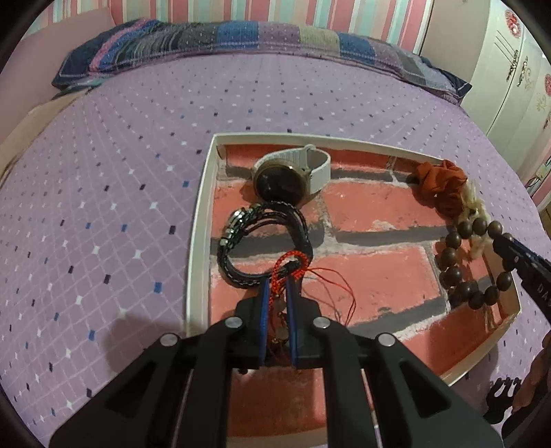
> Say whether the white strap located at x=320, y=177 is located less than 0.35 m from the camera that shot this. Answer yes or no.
yes
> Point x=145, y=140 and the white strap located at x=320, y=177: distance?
~0.243 m
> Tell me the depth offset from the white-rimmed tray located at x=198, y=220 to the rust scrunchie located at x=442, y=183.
~0.050 m
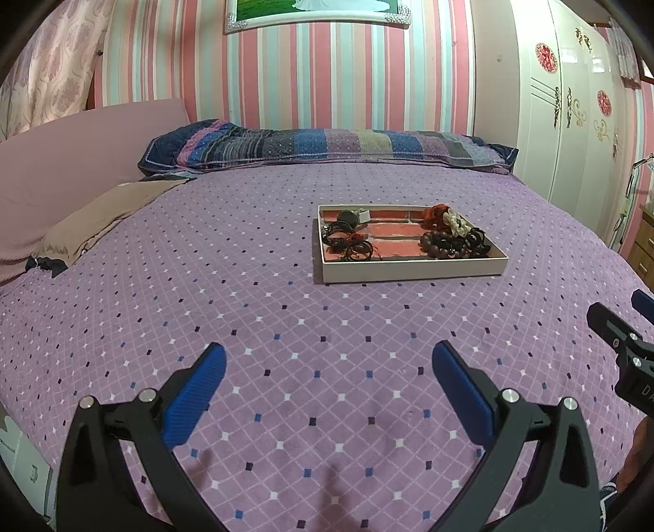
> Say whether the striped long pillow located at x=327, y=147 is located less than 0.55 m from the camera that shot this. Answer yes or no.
no
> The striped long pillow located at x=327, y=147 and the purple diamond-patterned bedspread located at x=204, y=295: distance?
~1.034 m
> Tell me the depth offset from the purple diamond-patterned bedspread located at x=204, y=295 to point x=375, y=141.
~0.804 m
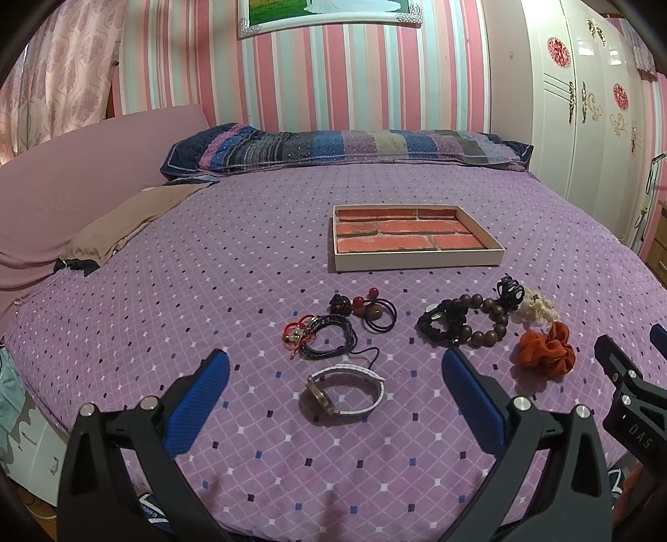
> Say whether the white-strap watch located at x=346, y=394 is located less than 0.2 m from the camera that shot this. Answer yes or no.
no
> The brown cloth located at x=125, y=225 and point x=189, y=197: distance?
~0.327 m
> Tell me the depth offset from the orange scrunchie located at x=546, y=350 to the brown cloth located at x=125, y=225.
~0.519 m
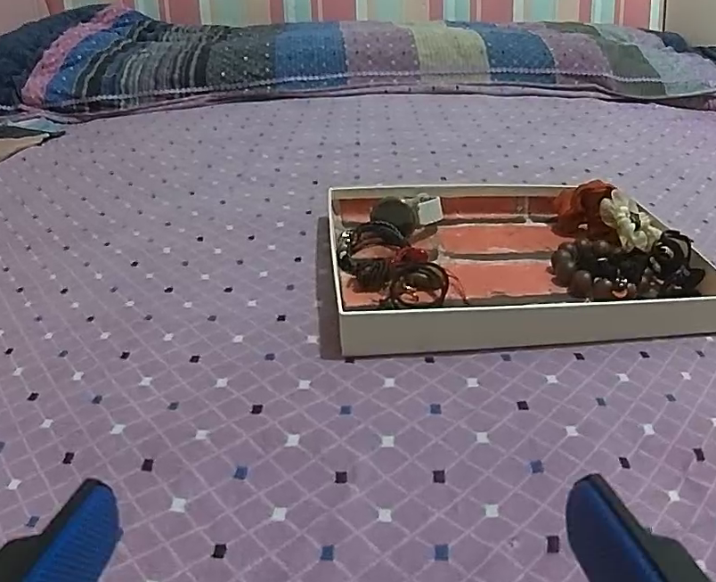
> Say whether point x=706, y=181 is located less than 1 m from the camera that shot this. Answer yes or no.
yes
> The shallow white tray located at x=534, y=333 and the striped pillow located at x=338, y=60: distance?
~0.998 m
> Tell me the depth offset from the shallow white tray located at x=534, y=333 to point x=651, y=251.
~0.081 m
